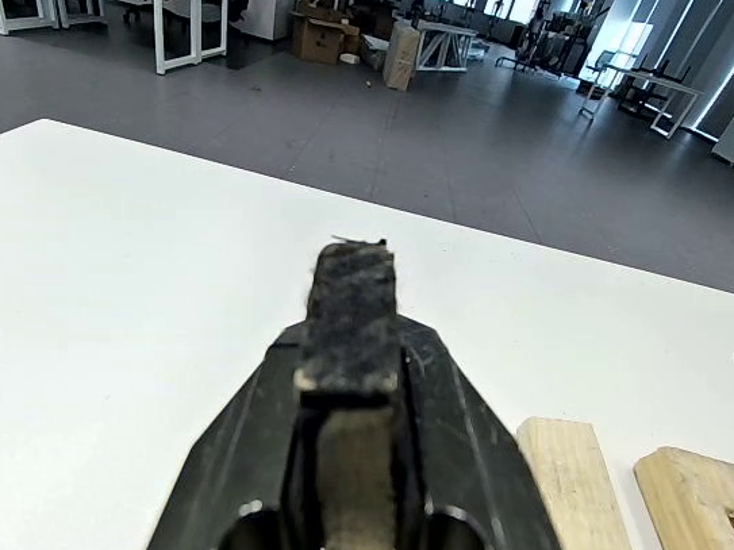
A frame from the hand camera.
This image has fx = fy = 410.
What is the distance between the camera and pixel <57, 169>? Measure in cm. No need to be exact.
Looks like 34 centimetres.
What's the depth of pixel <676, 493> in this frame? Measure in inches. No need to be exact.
About 7 inches from the camera.
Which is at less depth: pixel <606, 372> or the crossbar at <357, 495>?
It's the crossbar at <357, 495>.
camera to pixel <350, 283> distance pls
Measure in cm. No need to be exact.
It's about 7 centimetres away.
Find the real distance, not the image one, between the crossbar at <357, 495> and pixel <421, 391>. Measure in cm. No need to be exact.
About 2 centimetres apart.
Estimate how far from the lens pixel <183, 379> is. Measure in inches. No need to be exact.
I'd estimate 8 inches.
